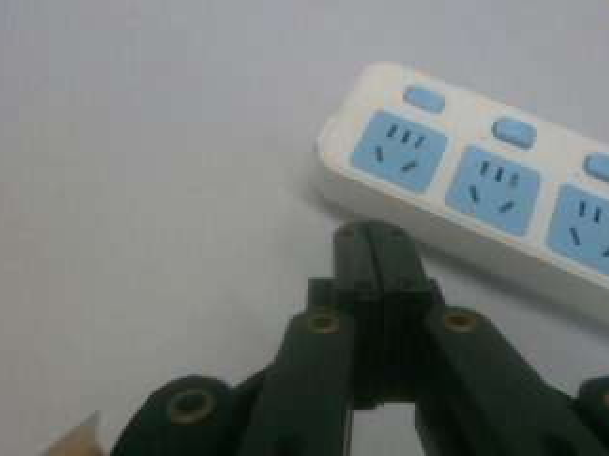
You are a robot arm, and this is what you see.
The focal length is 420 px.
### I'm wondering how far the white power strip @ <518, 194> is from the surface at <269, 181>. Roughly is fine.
Close to 111mm.

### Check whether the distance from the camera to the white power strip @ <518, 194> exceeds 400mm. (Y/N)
N.

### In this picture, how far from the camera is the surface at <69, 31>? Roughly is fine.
It's about 243mm away.

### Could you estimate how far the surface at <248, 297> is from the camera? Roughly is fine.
176mm.

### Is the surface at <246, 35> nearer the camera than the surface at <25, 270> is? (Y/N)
N.

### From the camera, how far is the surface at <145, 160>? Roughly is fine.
Roughly 205mm from the viewpoint.

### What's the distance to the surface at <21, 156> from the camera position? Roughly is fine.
About 207mm from the camera.

